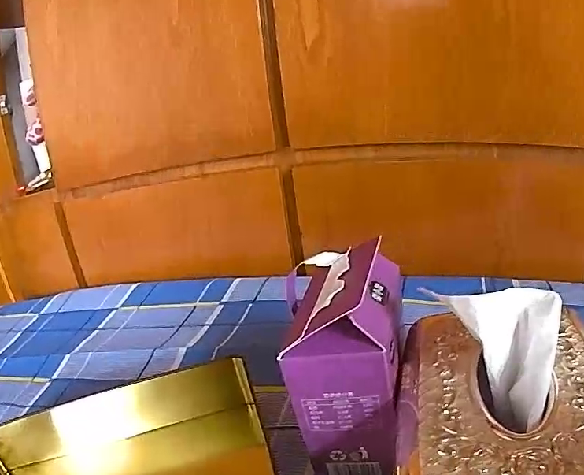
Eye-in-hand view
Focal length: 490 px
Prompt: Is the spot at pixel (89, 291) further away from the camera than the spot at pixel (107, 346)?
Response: yes

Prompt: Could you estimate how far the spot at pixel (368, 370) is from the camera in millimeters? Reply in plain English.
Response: Looks like 244 mm.

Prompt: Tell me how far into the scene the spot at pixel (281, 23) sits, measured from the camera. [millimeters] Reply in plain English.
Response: Somewhere near 532 mm.

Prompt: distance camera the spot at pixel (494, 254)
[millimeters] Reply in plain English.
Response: That's 555 mm.

